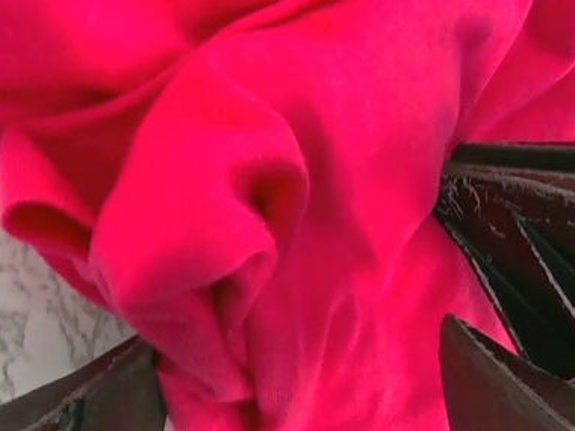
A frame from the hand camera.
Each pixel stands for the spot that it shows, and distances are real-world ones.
Query: Can you measure the point at 192,410 to the point at 454,393?
Result: 6.2 centimeters
Query: Estimate depth: the point at 192,410.
Result: 14.1 centimeters
Query: Depth of the point at 345,369 from the viewer?
Result: 15.6 centimeters
Query: Now find how far the point at 280,21 is from the point at 332,327.
Result: 7.4 centimeters
Query: What is the distance between the camera and the point at 332,327?
Result: 15.1 centimeters
